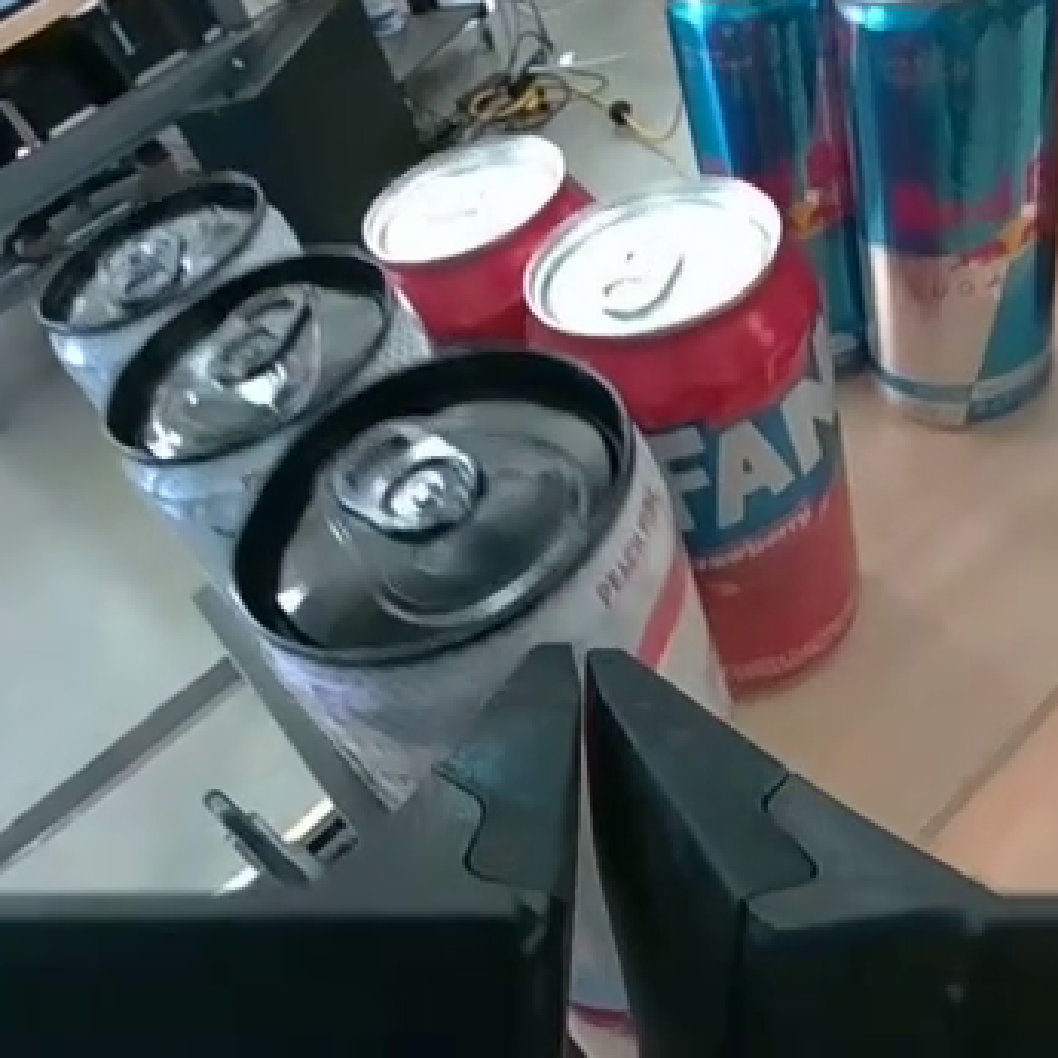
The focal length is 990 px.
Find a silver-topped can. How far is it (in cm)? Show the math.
Pixel: (301, 328)
Opposite edges: (150, 500), (364, 257)
Size in pixels = √((364 − 150)² + (500 − 257)²) = 324 px
Actual size ≈ 5.5 cm
Distance from the camera = focal length × actual size / size in pixels = 990 × 5.5 / 324 = 16.8 cm
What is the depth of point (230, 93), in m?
2.16
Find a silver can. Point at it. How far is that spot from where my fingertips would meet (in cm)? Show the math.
Where the fingertips would meet: at (580, 689), depth ≈ 11.0 cm
Silver can: at (169, 243), depth ≈ 20.8 cm
Forward = object depth − fingertip depth = 20.8 − 11.0 = 9.8 cm
Right of the fingertips ≈ -7.7 cm
Down from the fingertips ≈ -7.7 cm
Straight-line distance = √(forward² + right² + down²) = √(9.8² + (-7.7)² + (-7.7)²) = 14.6 cm
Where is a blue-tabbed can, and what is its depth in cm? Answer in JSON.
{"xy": [952, 19], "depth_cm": 21.4}
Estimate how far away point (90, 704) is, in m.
1.82
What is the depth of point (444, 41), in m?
3.20
